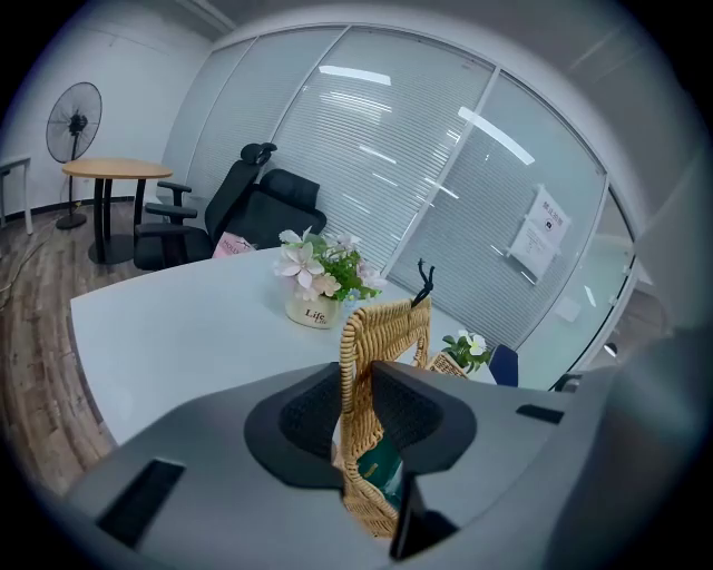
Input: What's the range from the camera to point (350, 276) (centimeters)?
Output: about 31.3 cm
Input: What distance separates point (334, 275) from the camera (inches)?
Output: about 12.4 in
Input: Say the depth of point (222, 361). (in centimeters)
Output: about 19.0 cm
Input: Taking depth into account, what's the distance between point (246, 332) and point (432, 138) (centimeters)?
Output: about 113.7 cm
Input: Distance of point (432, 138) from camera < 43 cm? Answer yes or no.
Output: no
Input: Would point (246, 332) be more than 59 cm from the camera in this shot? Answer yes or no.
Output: no
